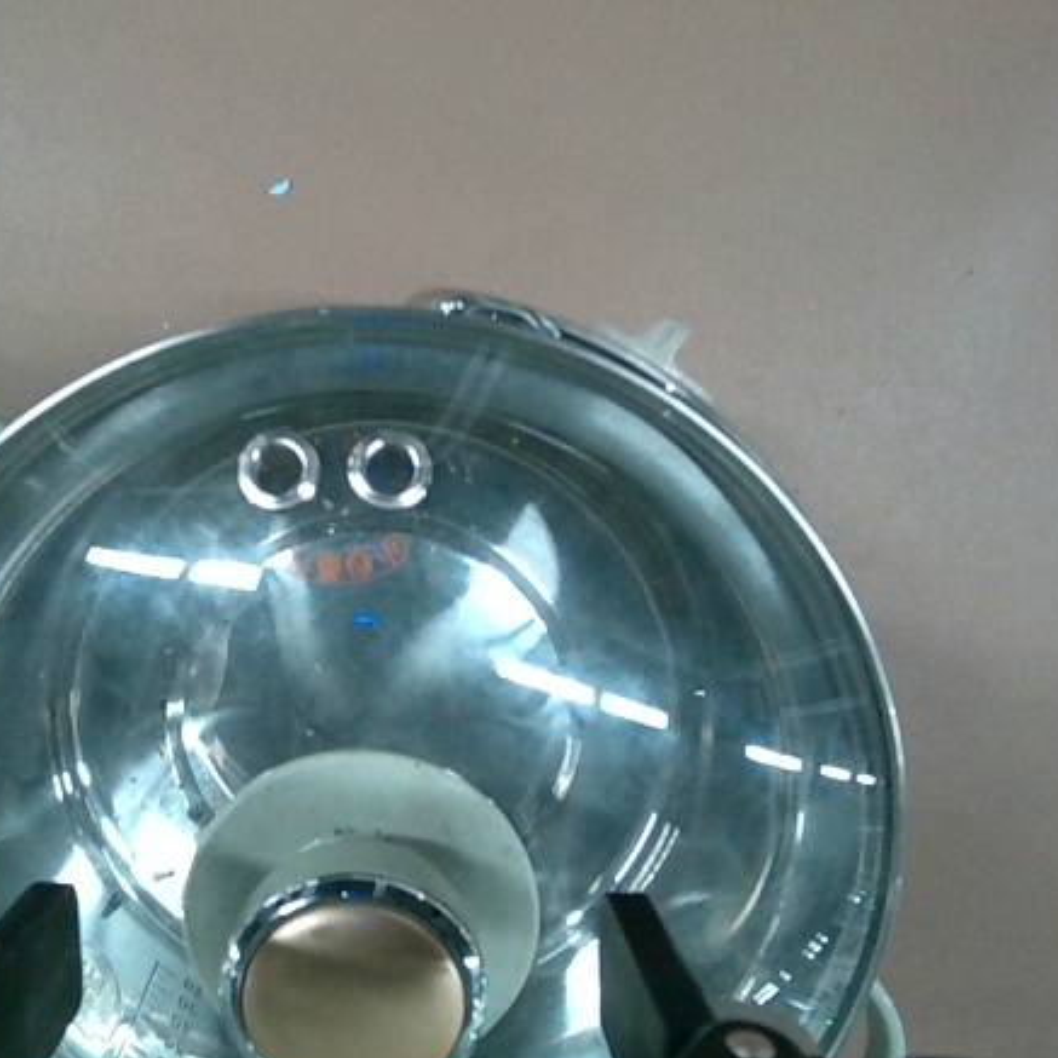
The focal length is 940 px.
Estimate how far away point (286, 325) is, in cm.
18.8
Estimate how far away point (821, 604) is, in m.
0.198
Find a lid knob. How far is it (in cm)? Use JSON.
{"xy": [357, 979], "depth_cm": 15.0}
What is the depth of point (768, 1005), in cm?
21.8
